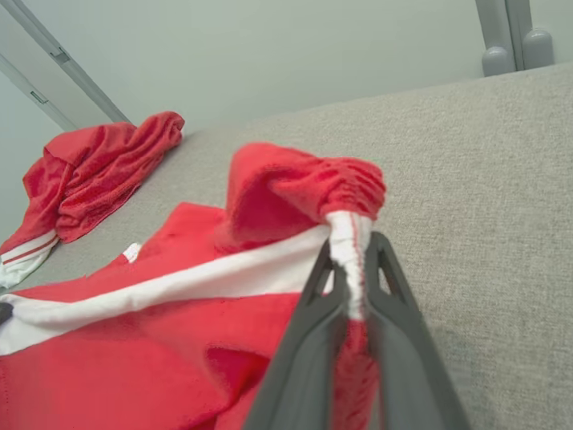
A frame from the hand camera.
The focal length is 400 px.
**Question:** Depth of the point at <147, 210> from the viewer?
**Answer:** approximately 40.9 centimetres

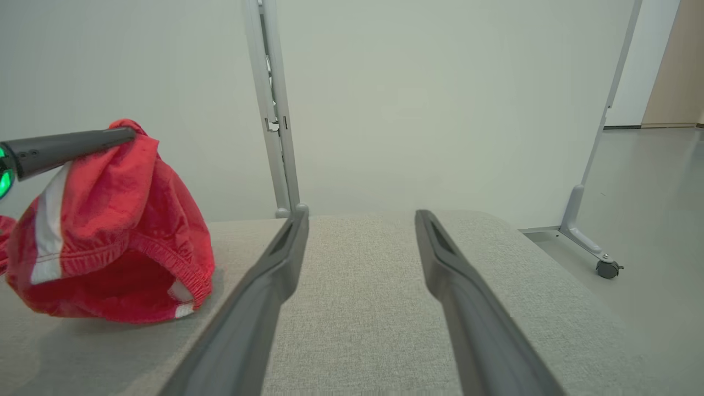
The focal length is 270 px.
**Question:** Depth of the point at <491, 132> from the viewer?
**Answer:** approximately 76.7 centimetres

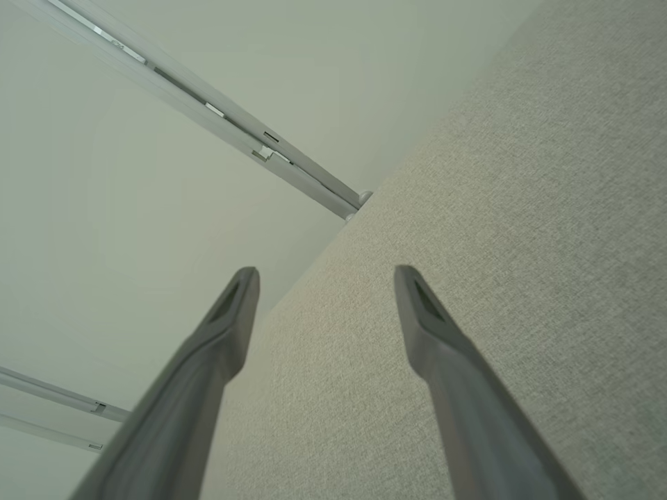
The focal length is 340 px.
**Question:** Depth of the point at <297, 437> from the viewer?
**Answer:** approximately 29.4 centimetres

